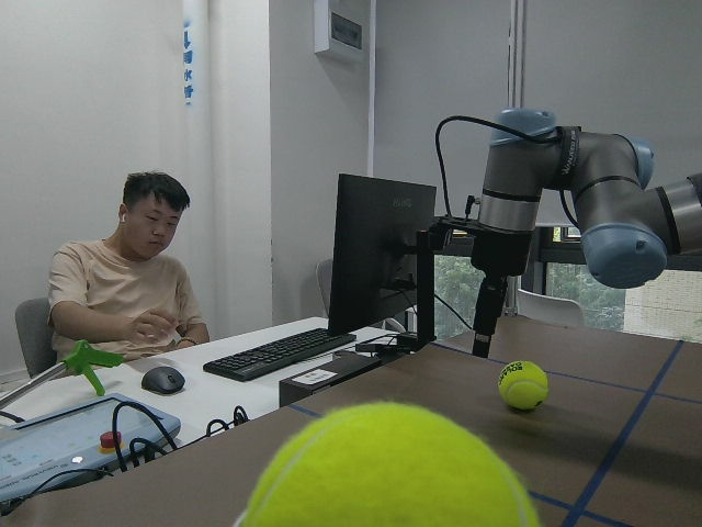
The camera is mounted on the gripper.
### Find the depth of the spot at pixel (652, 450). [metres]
~0.606 metres

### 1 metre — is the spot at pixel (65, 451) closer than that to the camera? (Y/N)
Y

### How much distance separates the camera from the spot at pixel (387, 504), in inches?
~4.2 inches

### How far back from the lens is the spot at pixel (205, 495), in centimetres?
~50.7 centimetres

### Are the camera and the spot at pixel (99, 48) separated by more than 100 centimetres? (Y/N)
Y

